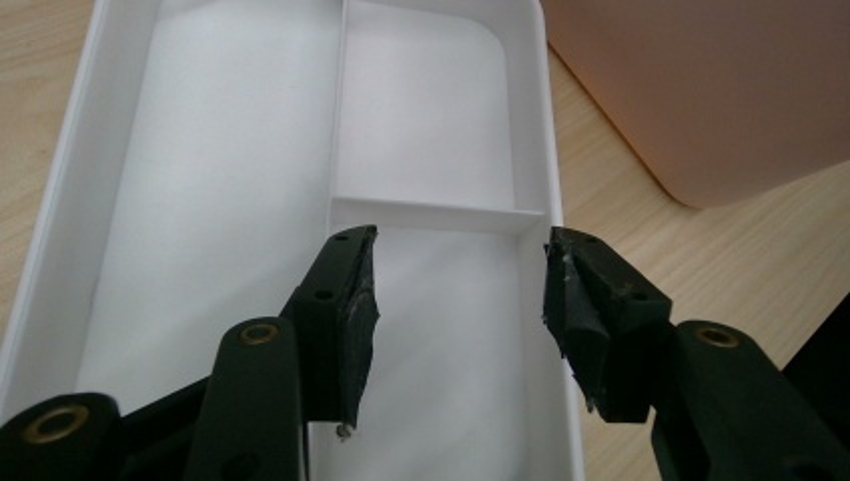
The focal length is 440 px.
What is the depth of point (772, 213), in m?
0.21
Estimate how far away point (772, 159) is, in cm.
15.3
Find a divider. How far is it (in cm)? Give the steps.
Pixel: (351, 209)
Edge pixels: (331, 209), (537, 223)
Apparent size = sqrt((537 - 331)**2 + (223 - 209)**2) = 206 px
Actual size ~ 7.8 cm
Depth = focal length * actual size / apparent size = 440 * 7.8 / 206 = 16.7 cm
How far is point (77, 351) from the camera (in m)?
0.14
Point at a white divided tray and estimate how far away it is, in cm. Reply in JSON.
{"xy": [281, 121], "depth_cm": 17.2}
